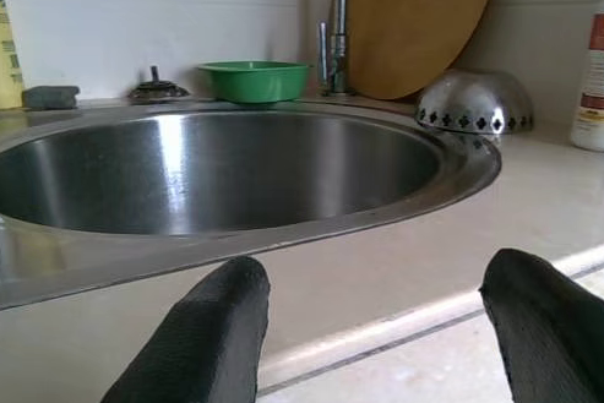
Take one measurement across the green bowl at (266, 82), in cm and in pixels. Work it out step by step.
True span ≈ 11.7 cm
Edges: (211, 82), (305, 82)
Span in the image = 305 - 211 = 94 px
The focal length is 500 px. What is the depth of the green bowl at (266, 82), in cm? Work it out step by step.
Distance = focal length * true span / span in the image = 500 * 11.7 / 94 = 62.2 cm
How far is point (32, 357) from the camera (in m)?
0.137
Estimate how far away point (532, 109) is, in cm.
49.6
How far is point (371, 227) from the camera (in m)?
0.235
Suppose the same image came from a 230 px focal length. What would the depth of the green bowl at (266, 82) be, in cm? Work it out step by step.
Distance = focal length * true span / span in the image = 230 * 11.7 / 94 = 28.6 cm
